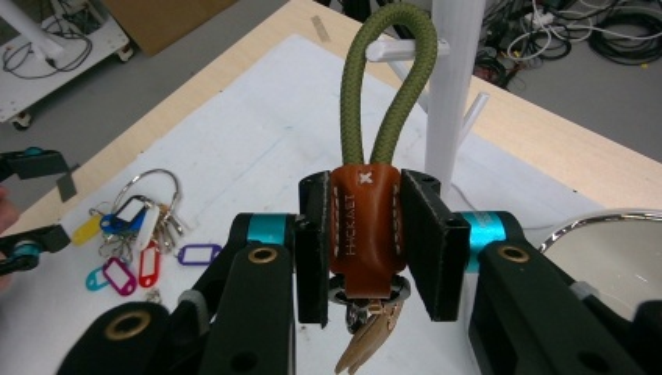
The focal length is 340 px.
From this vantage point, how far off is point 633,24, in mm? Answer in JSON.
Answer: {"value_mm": 1145}
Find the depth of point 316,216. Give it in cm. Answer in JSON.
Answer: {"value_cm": 7.8}
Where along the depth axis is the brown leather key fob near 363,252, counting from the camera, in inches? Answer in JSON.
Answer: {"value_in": 3.5}
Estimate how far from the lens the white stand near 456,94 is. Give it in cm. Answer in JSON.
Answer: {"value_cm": 16.8}
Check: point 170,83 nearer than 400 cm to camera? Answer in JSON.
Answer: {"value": true}
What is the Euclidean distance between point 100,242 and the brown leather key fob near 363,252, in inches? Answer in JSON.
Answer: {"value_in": 15.4}
